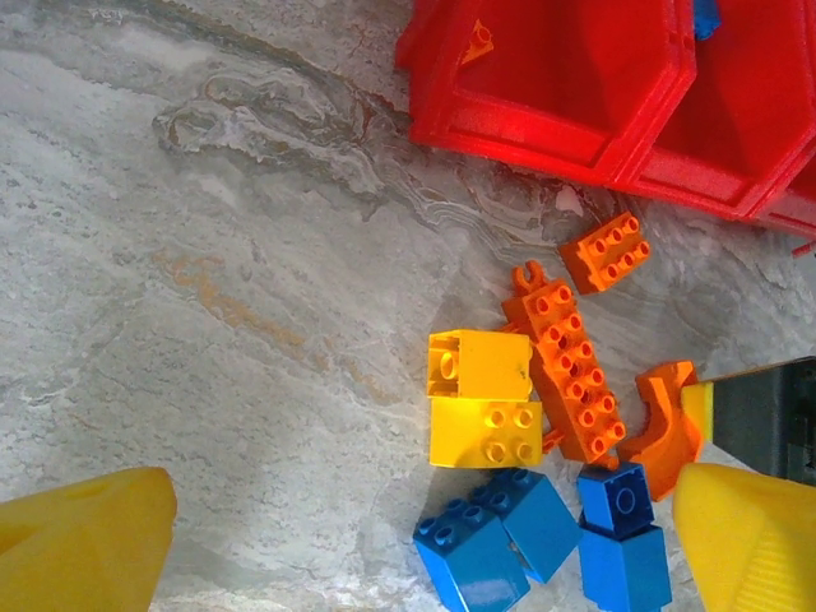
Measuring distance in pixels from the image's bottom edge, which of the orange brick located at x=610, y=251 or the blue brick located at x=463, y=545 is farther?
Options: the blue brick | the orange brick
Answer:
the orange brick
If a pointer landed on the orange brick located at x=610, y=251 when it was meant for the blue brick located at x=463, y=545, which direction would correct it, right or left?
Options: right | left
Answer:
left
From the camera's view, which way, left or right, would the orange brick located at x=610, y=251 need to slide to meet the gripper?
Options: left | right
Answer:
left
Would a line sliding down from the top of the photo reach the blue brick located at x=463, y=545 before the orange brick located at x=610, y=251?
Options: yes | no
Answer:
no
